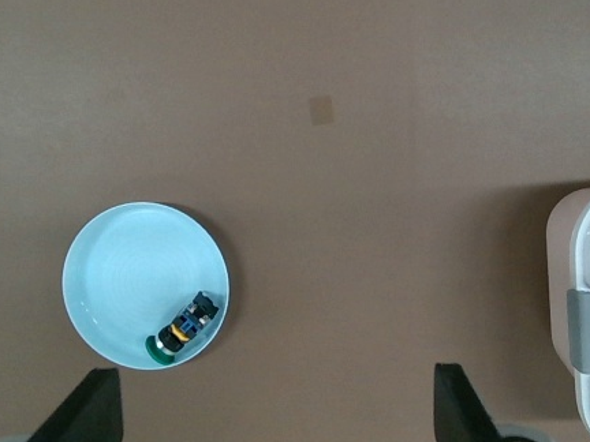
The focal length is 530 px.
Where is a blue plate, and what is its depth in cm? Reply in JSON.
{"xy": [126, 278], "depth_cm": 58.8}
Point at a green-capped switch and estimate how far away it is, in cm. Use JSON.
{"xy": [185, 328], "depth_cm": 55.0}
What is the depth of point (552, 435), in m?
0.570
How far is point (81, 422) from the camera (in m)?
0.124
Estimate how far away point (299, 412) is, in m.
0.587
